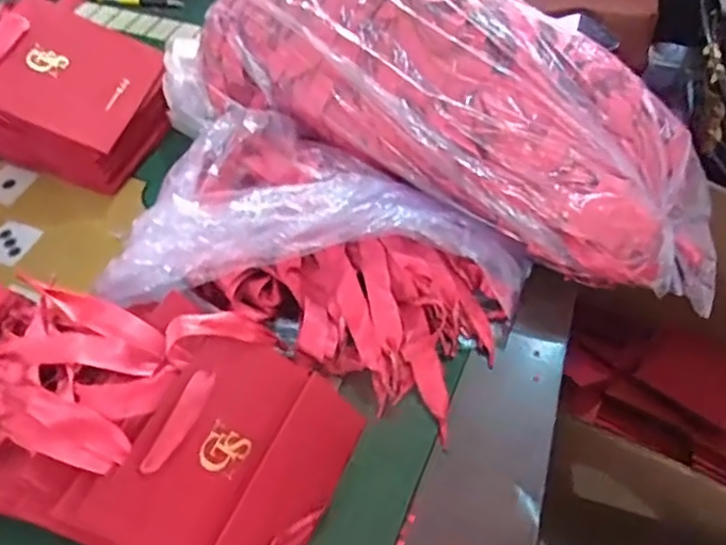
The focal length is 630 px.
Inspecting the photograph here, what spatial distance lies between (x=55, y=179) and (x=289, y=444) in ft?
1.31

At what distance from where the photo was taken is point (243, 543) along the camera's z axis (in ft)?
1.32

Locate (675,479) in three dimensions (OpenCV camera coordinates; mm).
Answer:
(266, 175, 518)

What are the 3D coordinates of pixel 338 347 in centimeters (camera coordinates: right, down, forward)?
(-1.7, 5.5, 47.5)

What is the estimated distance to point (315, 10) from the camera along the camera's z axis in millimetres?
550

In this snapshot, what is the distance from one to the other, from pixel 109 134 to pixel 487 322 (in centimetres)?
38.5

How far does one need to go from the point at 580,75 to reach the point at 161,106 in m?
0.40

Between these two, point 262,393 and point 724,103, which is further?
point 724,103

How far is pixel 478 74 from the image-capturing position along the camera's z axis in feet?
1.64

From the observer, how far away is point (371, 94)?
52.3 centimetres

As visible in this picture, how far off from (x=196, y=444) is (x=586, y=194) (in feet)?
1.06

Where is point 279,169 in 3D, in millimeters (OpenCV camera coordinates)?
(-71, -91, 552)

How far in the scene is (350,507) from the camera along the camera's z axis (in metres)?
0.48

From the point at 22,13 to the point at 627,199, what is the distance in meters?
0.57

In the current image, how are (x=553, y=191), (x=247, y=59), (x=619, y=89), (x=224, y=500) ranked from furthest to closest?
(x=247, y=59), (x=619, y=89), (x=553, y=191), (x=224, y=500)

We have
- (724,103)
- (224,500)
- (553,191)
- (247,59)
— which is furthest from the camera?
(724,103)

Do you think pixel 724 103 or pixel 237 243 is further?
pixel 724 103

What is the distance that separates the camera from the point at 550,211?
45.9 cm

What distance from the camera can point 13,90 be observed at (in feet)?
1.93

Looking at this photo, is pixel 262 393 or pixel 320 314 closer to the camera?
pixel 262 393

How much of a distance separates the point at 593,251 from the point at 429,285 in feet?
0.42

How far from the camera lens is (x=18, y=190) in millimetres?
660

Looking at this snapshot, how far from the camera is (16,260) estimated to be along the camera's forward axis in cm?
60.3
